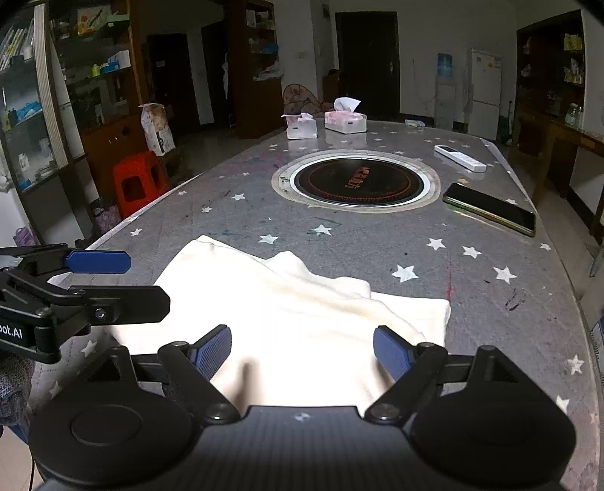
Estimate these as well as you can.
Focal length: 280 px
The spot at pixel (182, 124) sits 4.13m from the camera.
The distance between the lens and the spot at pixel (128, 249) is 0.36m.
Of the spot at pixel (450, 238) and the spot at pixel (187, 155), the more remote from the camera is the spot at pixel (187, 155).
The z-distance from the camera to the spot at pixel (97, 351) is 0.22m.
The spot at pixel (359, 94) sits 4.04m from the camera.
The picture puts the spot at pixel (128, 200) at a depth of 1.71m.
